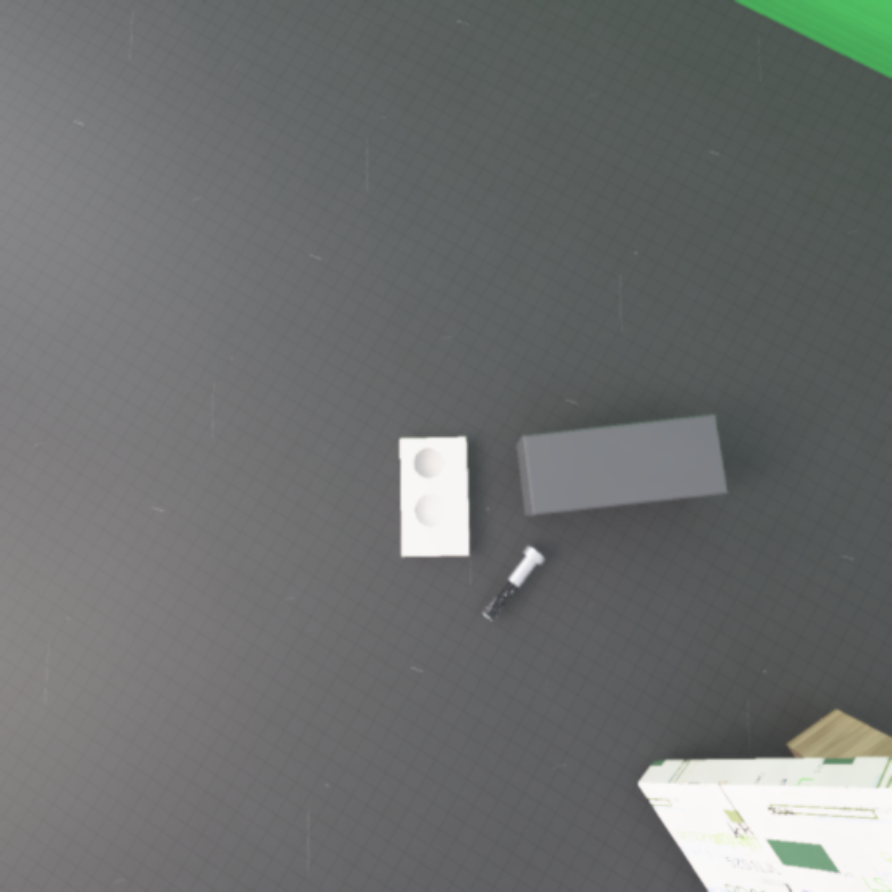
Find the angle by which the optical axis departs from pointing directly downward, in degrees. 7°
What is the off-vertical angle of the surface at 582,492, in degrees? 90°
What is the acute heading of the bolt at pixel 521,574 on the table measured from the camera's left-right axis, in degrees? 52°
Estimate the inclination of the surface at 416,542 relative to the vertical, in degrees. 90°
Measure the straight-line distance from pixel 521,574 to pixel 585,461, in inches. 3.0 in
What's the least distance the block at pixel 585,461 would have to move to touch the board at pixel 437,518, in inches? 1.1 in
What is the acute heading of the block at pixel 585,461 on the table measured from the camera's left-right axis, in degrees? 6°
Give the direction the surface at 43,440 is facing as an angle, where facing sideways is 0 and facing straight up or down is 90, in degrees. 90°
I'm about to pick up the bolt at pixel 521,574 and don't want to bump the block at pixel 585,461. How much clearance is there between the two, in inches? 0.7 in
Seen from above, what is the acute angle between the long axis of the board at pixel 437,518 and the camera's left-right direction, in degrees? 89°
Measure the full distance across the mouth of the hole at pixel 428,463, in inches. 0.7 in
